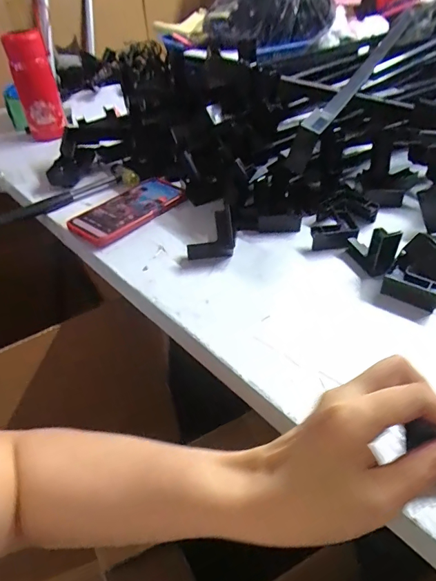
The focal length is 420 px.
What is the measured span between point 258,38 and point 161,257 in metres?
0.561

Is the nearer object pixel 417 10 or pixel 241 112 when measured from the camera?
pixel 241 112

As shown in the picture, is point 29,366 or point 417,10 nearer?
point 29,366

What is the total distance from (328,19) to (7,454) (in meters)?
0.971

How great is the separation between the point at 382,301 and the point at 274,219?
0.177 m

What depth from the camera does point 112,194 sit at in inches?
24.55

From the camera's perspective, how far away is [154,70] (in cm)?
102.9

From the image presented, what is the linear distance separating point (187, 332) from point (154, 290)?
0.268ft

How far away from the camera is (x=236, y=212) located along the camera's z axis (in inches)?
22.94

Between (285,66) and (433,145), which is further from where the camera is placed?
(285,66)

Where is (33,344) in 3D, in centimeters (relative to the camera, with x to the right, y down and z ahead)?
(-23.1, 6.8, 52.0)

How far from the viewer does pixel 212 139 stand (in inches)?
22.63

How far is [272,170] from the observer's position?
560 mm

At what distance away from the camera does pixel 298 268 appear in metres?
0.485

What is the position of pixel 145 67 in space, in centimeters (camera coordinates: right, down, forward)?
(-18.3, -56.2, 104.6)

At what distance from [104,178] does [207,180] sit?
18.6 cm

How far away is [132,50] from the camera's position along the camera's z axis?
996 mm

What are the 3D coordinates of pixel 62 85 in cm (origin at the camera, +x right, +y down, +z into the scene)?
(-40.9, -53.9, 109.1)

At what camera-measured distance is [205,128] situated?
0.570 metres

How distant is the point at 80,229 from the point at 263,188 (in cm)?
25.3

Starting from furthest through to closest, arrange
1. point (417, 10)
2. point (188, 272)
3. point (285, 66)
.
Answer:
1. point (417, 10)
2. point (285, 66)
3. point (188, 272)

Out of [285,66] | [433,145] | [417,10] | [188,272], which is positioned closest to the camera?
[188,272]

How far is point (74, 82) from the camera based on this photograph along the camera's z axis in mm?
1088
